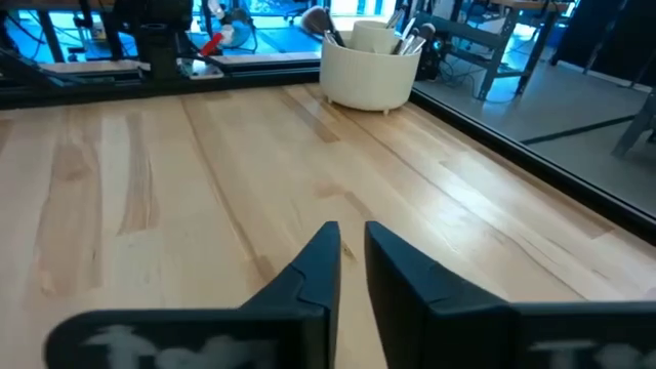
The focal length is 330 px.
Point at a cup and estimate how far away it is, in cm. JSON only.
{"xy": [372, 37], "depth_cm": 46.2}
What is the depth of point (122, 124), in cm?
40.6
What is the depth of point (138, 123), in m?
0.413
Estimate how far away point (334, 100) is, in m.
0.499
